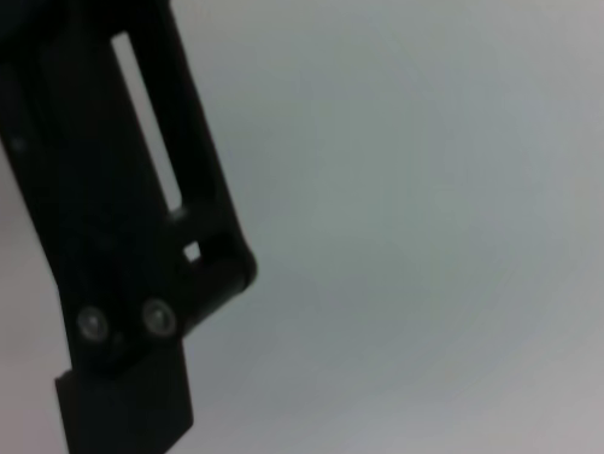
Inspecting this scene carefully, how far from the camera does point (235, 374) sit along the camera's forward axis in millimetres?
213

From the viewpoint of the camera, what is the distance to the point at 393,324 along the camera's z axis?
8.37 inches

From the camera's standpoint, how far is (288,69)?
229 millimetres

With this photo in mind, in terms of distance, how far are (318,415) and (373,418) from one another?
0.01 m

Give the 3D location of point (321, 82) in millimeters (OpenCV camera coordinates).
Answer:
(6, -44, 228)

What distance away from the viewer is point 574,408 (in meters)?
0.20

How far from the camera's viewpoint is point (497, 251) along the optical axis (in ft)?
0.70

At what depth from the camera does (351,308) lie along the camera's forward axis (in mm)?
214

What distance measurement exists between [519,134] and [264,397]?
107 millimetres

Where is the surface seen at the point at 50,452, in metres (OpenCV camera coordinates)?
(-0.074, 0.066, 0.214)

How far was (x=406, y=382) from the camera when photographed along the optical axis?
8.24 inches

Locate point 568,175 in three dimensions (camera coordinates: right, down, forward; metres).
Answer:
(0.077, -0.015, 0.216)

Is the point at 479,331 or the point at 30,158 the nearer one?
the point at 30,158

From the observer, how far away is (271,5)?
23.4cm

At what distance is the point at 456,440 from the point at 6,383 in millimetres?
132

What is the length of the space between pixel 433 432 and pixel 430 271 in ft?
0.15

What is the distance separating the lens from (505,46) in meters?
0.23

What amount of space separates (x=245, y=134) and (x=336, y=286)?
0.180 ft

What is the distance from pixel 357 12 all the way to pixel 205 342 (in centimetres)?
11.2

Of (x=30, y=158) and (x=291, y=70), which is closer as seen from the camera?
(x=30, y=158)
